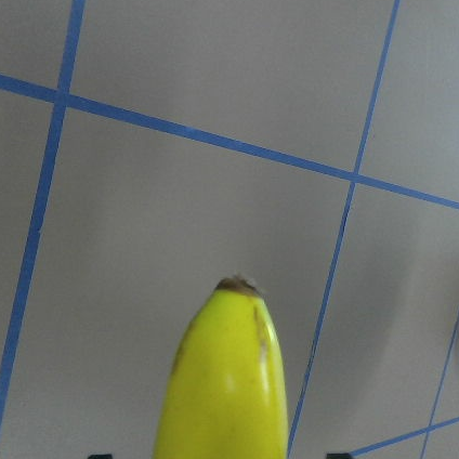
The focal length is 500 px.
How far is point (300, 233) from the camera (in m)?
0.58
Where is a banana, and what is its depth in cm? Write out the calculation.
Location: (225, 405)
Edge pixels: (172, 368), (283, 368)
Span in pixels = 283 − 172 = 111 px
Real span ≈ 3.2 cm
Depth = focal length × real span ÷ span in pixels = 500 × 3.2 ÷ 111 = 14.4 cm
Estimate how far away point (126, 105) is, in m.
0.42
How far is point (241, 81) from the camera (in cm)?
48.6
